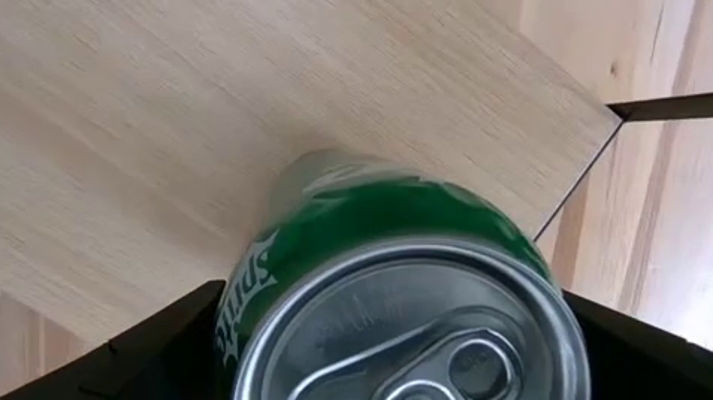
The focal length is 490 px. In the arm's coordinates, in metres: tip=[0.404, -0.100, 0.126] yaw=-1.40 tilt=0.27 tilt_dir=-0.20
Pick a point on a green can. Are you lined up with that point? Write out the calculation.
Green can: pixel (380, 248)
Going straight down, the gripper lands at: (392, 300)
Gap right in the picture ≈ -0.010 m
Gap up in the picture ≈ 0.019 m
Picture right, in the arm's axes = (cos(yaw), sin(yaw)) = (cos(-1.40), sin(-1.40)) = (0.170, -0.985)
Picture up, in the arm's axes = (-sin(yaw), cos(yaw)) = (0.985, 0.170)
Move = gap right × picture right + gap up × picture up = -0.010 × (0.170, -0.985) + 0.019 × (0.985, 0.170) = (0.017, 0.013) m
New position = tip + move = (0.404, -0.100) + (0.017, 0.013) = (0.421, -0.087) m
Length of the move = √(0.017² + 0.013²) = 0.021 m
Lined up (within 0.02 m)? 0.021 ≥ 0.02, so no
